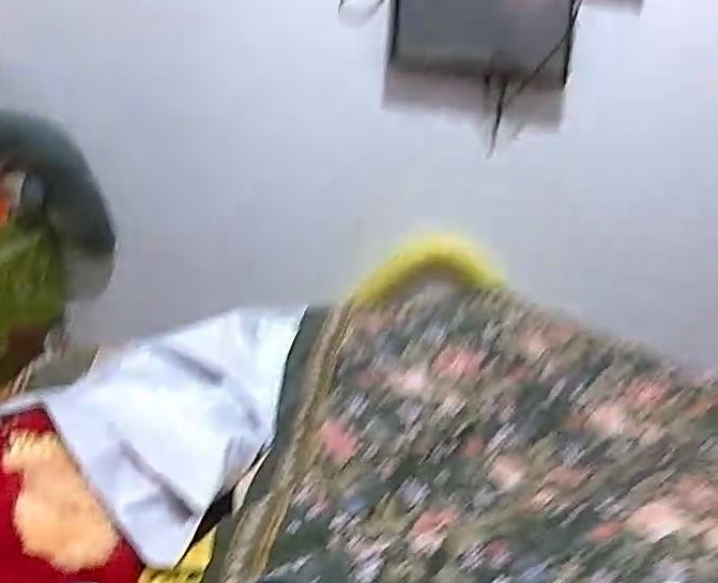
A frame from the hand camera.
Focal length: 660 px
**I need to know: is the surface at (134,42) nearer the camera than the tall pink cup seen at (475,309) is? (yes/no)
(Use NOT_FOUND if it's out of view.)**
NOT_FOUND

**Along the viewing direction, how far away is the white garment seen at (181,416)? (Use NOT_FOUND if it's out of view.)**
70 cm

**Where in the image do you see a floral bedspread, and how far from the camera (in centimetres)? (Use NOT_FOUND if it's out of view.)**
(587,470), 69 cm

